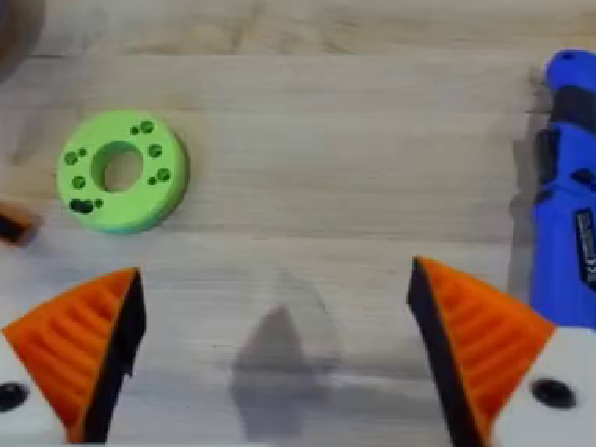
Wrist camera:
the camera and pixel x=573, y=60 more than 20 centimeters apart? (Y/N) Y
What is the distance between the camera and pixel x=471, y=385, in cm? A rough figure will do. 13 centimeters
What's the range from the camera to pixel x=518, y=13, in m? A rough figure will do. 0.42 meters
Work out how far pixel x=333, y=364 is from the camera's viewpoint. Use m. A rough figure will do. 0.37 meters
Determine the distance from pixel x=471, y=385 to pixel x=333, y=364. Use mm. 249 millimeters
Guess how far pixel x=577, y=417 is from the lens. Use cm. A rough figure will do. 12 centimeters
